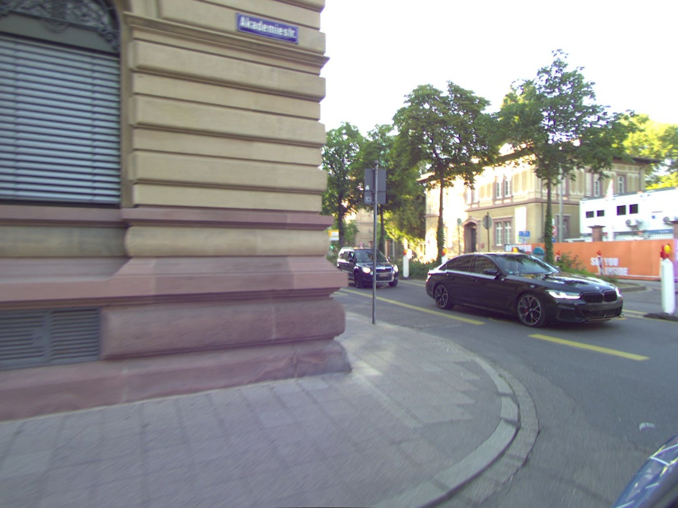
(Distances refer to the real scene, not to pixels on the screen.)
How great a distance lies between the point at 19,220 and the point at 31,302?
34.5 inches

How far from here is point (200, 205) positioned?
175 inches

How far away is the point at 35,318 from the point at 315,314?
5.59 metres

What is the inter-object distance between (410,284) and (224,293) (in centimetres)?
1447

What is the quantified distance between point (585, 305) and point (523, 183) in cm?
3381

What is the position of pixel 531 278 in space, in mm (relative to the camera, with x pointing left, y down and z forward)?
(-3848, 469, 8562)

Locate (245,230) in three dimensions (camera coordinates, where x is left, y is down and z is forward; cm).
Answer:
(103, -25, 458)

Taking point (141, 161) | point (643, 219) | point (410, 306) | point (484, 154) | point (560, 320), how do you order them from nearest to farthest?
point (141, 161) < point (560, 320) < point (410, 306) < point (484, 154) < point (643, 219)

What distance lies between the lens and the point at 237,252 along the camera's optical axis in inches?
180

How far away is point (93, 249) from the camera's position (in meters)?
4.23

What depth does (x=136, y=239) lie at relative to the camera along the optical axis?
4062 mm

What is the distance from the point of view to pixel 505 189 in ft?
133

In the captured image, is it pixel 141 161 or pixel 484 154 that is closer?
pixel 141 161

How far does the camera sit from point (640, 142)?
56535 mm

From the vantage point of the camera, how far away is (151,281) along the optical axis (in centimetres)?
399

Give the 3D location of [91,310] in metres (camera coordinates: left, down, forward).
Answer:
(2.33, 0.51, 3.90)

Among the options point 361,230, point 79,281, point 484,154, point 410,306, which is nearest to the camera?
point 79,281

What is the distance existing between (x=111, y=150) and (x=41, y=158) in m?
0.65

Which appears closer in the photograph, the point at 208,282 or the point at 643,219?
the point at 208,282

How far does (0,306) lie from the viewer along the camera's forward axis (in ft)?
11.6

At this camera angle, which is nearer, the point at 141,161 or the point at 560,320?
the point at 141,161

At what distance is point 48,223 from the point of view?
4.07 meters

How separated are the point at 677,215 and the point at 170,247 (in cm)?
3449
